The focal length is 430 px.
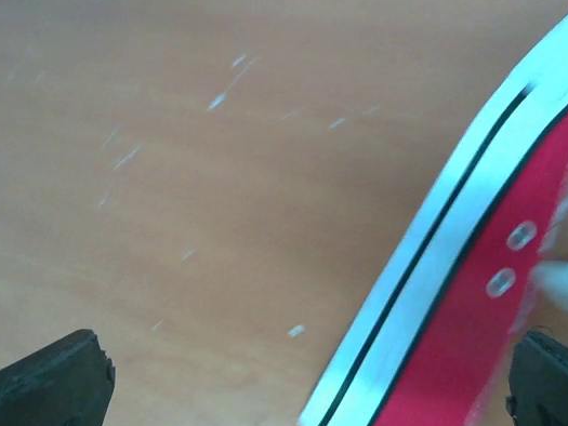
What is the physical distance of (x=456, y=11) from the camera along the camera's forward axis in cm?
29.1

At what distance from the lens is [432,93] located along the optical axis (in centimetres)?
27.5

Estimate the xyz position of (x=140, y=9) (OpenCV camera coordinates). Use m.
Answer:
(-0.135, -0.192, 0.399)

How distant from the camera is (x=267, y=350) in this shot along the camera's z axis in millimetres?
252

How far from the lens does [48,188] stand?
0.354 metres

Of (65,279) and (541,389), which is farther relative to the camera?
(65,279)

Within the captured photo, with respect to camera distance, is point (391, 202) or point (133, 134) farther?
point (133, 134)

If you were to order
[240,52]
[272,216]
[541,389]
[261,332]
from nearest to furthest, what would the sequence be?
[541,389], [261,332], [272,216], [240,52]

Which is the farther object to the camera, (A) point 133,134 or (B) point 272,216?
(A) point 133,134

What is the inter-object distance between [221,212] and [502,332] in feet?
0.609

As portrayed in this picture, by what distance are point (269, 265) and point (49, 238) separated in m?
0.185

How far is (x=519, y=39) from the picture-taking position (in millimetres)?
268

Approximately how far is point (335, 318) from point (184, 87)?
0.222m

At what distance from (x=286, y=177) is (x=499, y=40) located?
0.170 m

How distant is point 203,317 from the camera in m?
0.272

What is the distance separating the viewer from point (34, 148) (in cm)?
37.6

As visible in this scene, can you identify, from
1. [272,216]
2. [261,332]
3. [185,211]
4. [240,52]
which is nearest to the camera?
[261,332]

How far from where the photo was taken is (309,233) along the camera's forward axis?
0.882 feet

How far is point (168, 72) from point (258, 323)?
0.737ft

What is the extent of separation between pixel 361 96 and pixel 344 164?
0.053 meters

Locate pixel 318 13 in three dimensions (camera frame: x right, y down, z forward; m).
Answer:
(0.027, -0.158, 0.329)

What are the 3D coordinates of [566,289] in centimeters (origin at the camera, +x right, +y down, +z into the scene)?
(14.7, 4.0, 21.3)

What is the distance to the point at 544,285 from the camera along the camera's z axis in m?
0.217
